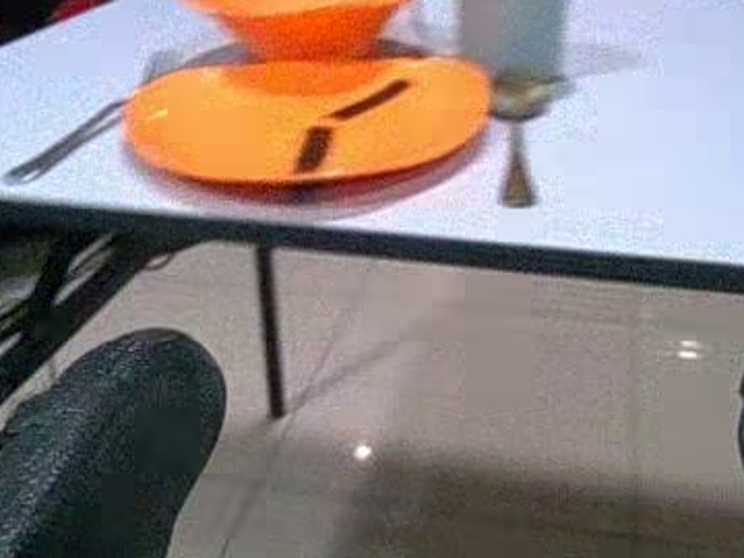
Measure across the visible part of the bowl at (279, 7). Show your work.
True span: about 15.6 cm
Endpoints: (193, 7), (397, 7)
Span in pixels = 397 - 193 = 204 px
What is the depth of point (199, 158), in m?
0.481
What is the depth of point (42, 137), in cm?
55.2
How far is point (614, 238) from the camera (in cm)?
42.5
